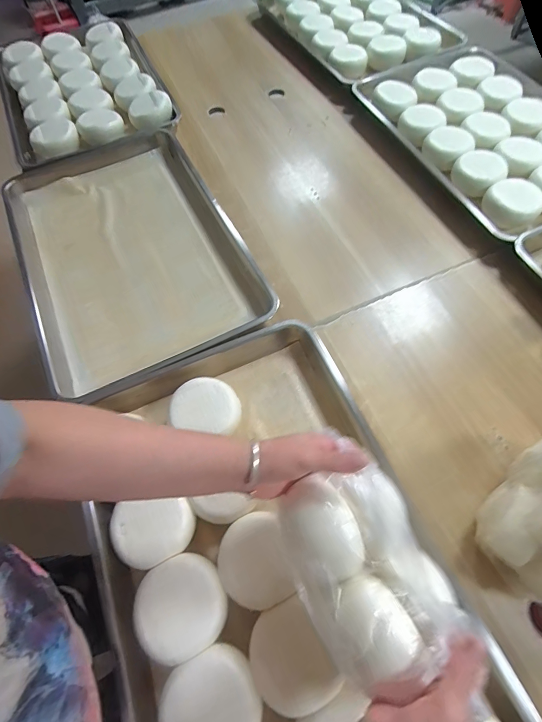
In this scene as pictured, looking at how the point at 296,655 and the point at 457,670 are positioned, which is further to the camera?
the point at 296,655

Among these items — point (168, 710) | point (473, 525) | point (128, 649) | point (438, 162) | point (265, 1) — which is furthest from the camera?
point (265, 1)

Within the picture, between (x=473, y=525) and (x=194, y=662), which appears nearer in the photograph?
(x=194, y=662)

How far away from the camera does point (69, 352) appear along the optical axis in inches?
26.66

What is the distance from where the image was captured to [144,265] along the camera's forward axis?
2.520 ft

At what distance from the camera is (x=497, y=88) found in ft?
2.881

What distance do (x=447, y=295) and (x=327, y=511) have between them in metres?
0.512

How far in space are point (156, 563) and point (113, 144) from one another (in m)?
0.936

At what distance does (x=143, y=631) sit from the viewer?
17.51 inches

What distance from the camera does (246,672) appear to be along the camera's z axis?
1.365 feet

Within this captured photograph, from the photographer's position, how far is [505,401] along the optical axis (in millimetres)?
607

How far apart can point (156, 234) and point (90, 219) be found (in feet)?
0.540

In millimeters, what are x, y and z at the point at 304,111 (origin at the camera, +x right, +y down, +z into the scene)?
(85, -645, 952)

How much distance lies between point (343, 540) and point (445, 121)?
91.5cm

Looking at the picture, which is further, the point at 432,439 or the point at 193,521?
the point at 432,439

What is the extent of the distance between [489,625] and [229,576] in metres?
0.331

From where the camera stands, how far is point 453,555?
518mm

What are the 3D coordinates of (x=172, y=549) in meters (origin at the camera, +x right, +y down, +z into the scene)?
(-0.121, 0.231, 0.469)

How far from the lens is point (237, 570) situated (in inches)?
18.42

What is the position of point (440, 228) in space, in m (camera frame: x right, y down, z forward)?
(0.346, -0.271, 0.767)

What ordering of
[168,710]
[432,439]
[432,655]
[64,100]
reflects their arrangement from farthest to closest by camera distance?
[64,100], [432,439], [168,710], [432,655]

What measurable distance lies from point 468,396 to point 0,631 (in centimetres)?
62.6

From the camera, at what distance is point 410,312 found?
686 millimetres
